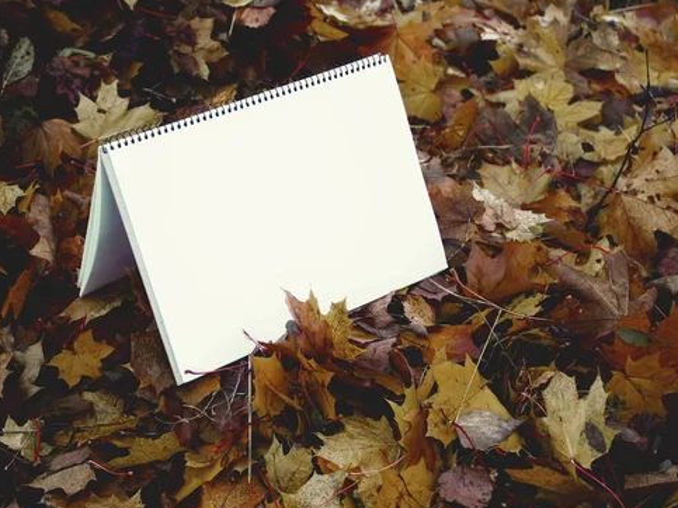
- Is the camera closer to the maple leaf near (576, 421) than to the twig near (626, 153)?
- yes
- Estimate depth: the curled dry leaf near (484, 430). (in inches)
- roughly 37.7 in
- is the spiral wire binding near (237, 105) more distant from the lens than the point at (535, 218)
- no
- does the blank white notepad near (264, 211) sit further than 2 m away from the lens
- no
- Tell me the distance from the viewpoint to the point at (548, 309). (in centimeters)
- roughly 109.5 cm
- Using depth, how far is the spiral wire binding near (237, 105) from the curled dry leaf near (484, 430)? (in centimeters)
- roughly 37.8 cm
